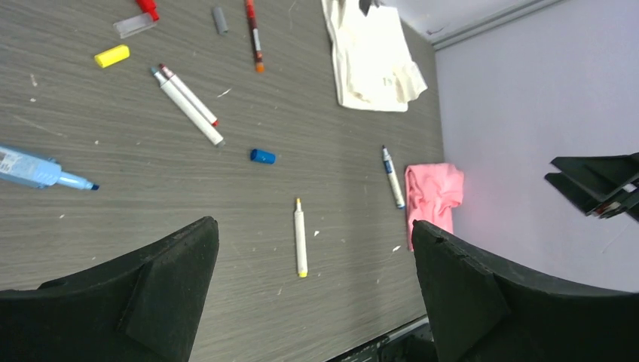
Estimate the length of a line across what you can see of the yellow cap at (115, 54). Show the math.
Actual size ≈ 3.3 cm
Opposite edges: (96, 63), (128, 49)
Size in the image = sqrt((128 - 96)^2 + (63 - 49)^2) = 35 px
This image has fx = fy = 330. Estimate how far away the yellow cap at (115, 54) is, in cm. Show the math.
Depth = focal length * actual size / size in the image = 330 * 3.3 / 35 = 31.1 cm
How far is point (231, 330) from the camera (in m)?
0.383
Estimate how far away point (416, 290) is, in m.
0.702
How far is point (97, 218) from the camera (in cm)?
29.9
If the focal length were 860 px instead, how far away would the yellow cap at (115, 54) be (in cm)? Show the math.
Depth = focal length * actual size / size in the image = 860 * 3.3 / 35 = 81.1 cm
